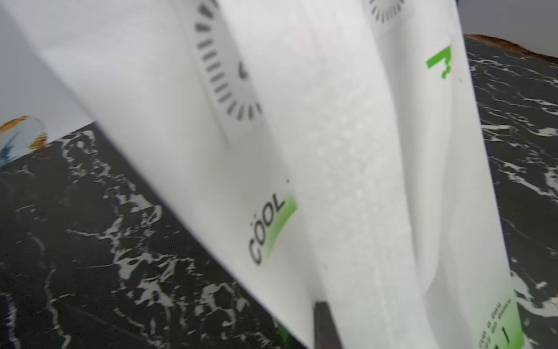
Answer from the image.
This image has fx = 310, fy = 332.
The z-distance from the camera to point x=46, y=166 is 400mm.
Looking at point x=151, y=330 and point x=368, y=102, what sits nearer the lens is point x=368, y=102.
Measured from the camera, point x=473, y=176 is 125mm away.
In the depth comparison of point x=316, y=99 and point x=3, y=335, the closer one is point x=316, y=99.
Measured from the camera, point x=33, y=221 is 347mm away.
